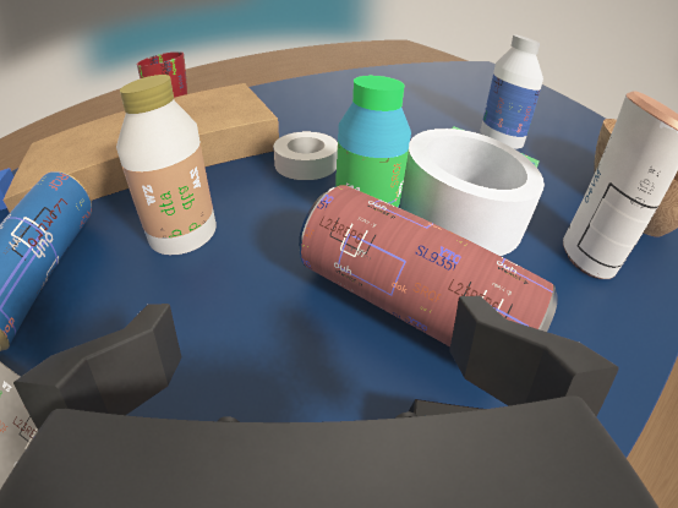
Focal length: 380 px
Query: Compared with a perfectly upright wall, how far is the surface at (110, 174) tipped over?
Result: 0°
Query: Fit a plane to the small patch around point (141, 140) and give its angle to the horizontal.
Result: 60°
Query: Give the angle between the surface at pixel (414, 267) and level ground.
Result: 43°
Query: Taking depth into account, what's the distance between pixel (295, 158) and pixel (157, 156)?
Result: 5 inches
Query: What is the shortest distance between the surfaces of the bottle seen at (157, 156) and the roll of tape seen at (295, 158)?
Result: 3 inches
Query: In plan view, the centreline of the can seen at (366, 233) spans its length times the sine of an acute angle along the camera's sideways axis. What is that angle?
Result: 58°
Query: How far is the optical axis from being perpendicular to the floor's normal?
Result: 43°
